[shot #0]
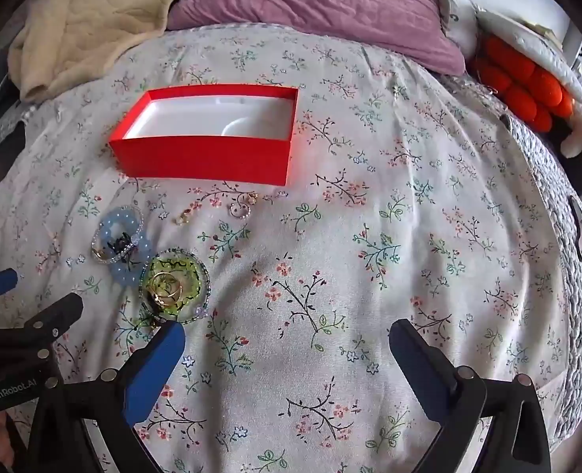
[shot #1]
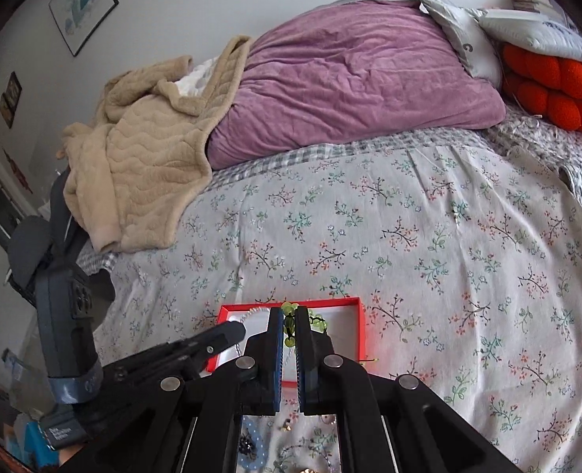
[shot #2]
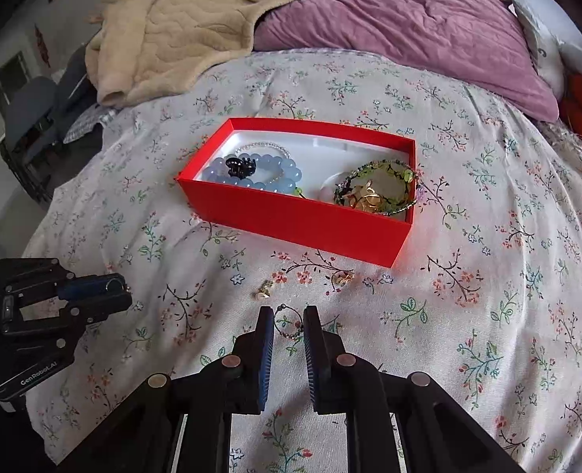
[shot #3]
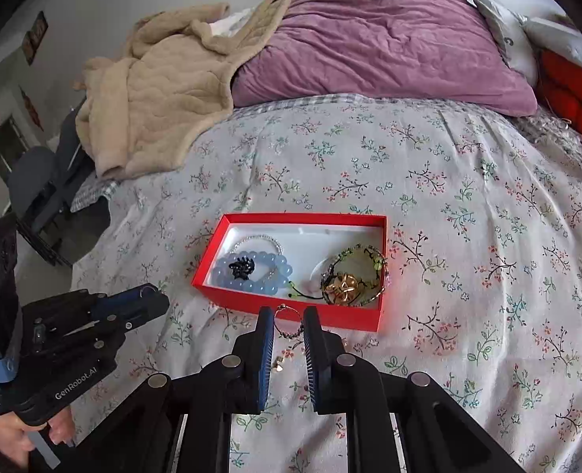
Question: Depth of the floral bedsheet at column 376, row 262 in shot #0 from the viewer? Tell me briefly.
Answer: Around 0.197 m.

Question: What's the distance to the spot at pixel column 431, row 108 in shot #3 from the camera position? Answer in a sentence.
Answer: That's 0.357 m.

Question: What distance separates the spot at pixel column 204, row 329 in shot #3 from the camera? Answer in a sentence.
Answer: It's about 0.249 m away.

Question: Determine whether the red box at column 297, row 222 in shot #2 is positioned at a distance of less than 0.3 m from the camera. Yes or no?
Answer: yes

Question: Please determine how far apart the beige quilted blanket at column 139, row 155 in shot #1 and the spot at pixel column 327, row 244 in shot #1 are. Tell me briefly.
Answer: 0.720 m

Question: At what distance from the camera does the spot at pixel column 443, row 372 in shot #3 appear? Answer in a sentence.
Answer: It's roughly 0.152 m from the lens.

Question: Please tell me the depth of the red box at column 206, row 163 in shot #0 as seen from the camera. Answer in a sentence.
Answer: It's roughly 0.207 m from the lens.

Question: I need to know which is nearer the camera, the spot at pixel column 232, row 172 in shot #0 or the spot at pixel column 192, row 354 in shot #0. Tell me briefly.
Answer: the spot at pixel column 192, row 354 in shot #0

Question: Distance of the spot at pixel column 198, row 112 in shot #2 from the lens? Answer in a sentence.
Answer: I'd estimate 0.373 m.

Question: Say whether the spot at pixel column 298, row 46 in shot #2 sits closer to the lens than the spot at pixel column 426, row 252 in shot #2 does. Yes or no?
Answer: no

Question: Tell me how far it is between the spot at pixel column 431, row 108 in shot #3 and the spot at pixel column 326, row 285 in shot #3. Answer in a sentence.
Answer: It comes to 0.400 m.

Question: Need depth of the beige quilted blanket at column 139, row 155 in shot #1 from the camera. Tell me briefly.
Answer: About 0.688 m.

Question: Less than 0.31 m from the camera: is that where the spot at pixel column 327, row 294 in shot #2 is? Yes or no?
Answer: yes

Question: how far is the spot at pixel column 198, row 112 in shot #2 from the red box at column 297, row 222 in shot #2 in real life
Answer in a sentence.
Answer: I get 0.337 m.

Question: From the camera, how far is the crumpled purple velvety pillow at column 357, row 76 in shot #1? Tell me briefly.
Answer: Depth: 0.475 m.

